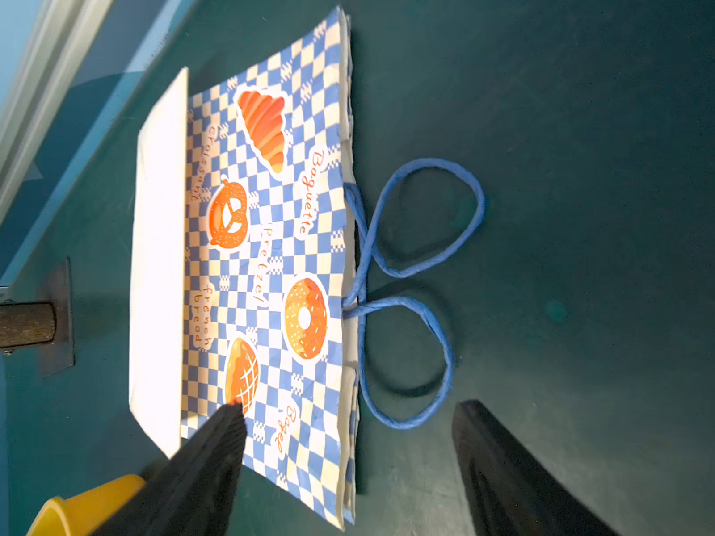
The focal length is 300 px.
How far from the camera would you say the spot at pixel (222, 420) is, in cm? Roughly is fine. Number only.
9
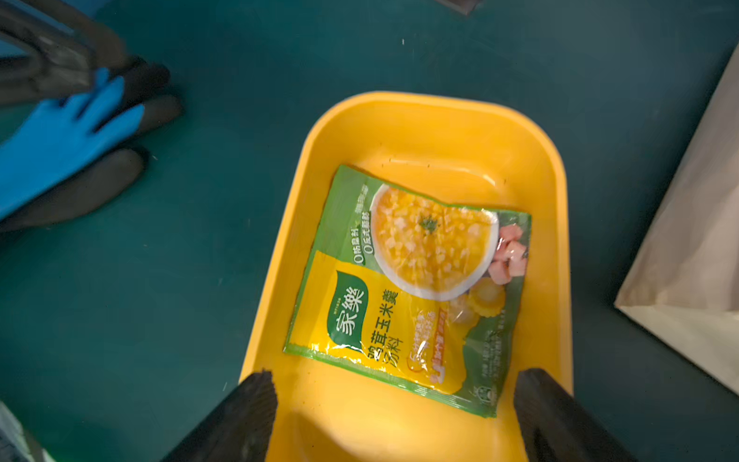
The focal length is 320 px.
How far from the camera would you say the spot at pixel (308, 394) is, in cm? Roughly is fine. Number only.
23
